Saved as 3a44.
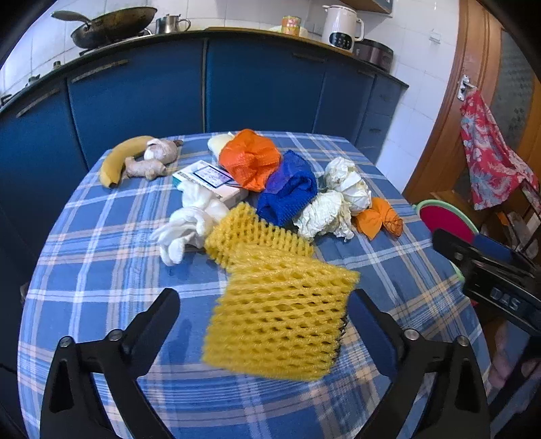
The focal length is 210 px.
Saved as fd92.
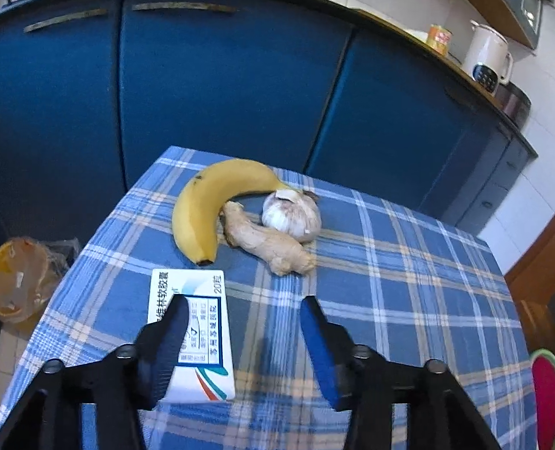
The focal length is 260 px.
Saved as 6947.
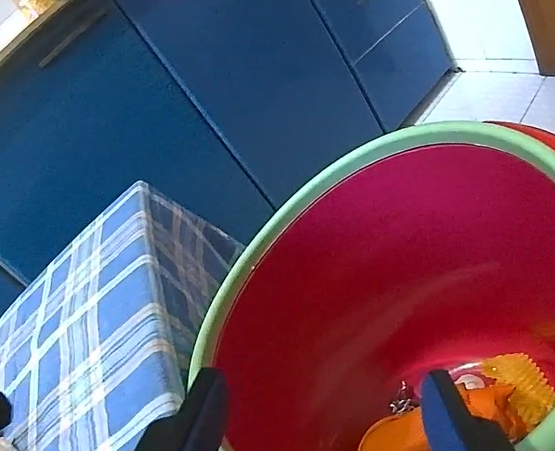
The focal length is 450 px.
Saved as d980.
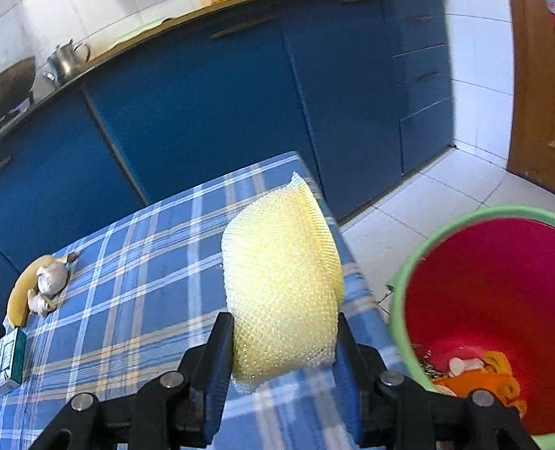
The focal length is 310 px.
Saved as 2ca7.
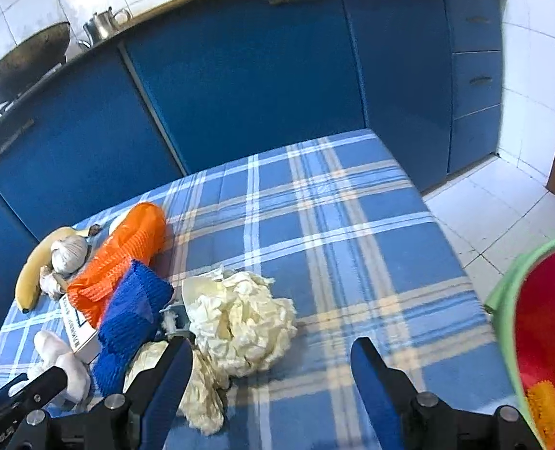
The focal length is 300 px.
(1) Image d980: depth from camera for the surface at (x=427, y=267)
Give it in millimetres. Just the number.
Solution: 277
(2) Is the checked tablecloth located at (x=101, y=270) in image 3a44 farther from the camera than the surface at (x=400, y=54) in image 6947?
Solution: no
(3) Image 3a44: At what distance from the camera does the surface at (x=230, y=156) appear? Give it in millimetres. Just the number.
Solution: 216
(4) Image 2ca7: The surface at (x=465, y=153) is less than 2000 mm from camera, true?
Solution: yes
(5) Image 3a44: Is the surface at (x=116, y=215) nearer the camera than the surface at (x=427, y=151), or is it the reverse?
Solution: surface at (x=116, y=215)
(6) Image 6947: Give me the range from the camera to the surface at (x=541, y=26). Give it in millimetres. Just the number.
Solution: 953
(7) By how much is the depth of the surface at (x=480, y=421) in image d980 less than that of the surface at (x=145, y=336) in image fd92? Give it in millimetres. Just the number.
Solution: 24
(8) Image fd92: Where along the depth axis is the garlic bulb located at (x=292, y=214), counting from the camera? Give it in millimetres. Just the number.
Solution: 225
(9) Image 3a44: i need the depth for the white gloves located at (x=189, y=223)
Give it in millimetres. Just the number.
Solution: 168
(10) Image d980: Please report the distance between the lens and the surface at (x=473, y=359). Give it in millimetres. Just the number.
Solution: 344
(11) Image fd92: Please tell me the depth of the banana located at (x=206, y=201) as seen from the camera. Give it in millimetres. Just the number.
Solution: 210
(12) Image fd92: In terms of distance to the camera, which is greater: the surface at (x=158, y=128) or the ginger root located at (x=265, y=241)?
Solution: surface at (x=158, y=128)
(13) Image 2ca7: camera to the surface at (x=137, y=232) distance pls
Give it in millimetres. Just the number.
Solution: 239
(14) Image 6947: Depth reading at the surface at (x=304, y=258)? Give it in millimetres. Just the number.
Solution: 334
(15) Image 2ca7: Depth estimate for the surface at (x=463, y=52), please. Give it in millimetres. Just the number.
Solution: 707
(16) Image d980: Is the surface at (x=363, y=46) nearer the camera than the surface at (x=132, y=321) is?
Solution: no
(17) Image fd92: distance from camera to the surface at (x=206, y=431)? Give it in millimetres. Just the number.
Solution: 112
